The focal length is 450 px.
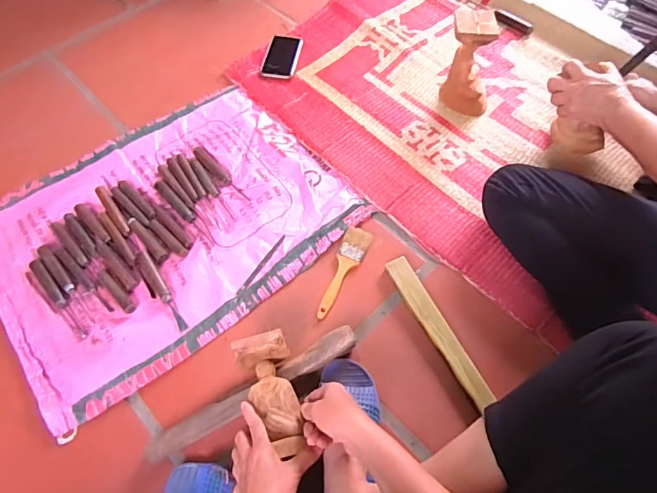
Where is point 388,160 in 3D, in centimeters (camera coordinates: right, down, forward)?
(12.1, -17.3, 90.3)

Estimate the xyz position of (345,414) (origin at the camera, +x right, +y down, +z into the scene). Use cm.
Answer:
(2.0, 19.5, 52.0)

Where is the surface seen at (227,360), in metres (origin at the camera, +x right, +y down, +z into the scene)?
(-0.163, 0.183, 0.718)

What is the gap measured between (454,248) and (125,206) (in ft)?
2.029

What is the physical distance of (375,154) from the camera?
913 millimetres

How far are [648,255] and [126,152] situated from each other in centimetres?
94.8

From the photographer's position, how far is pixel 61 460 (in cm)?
63.3

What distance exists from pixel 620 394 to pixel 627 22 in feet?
3.505

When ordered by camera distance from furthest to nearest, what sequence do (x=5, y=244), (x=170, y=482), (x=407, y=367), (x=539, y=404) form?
(x=5, y=244) > (x=407, y=367) > (x=170, y=482) > (x=539, y=404)

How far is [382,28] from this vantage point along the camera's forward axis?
1.119 meters

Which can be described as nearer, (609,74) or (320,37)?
(609,74)

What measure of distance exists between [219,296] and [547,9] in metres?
1.081

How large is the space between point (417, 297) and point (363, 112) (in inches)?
17.41

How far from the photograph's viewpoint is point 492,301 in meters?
0.751

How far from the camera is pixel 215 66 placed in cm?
117.9

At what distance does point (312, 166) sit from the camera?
35.20 inches

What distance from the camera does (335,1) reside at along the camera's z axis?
3.841 ft

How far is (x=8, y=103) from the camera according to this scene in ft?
3.439

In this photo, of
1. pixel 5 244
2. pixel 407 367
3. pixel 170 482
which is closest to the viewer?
pixel 170 482

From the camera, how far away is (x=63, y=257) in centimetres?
79.3

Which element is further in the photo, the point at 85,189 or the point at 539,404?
the point at 85,189

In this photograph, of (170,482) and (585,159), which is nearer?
(170,482)

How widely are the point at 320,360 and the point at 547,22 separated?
0.997m
